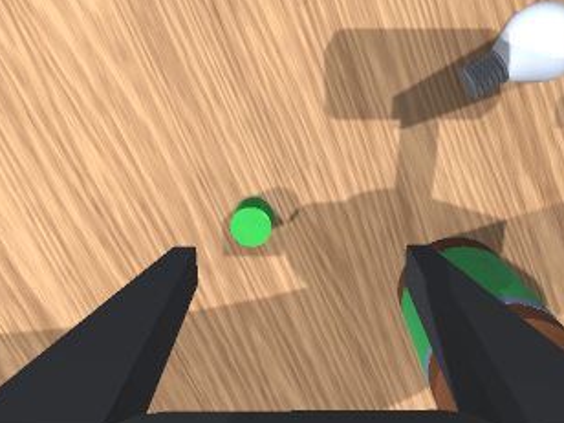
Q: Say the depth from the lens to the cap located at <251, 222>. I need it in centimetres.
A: 27.6 cm.
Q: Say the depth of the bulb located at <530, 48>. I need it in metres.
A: 0.232 m.
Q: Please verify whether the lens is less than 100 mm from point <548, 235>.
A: No.
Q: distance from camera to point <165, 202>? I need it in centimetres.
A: 29.5 cm.
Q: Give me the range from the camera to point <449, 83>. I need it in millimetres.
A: 269 mm.
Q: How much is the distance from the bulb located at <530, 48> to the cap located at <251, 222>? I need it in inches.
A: 6.1 in.
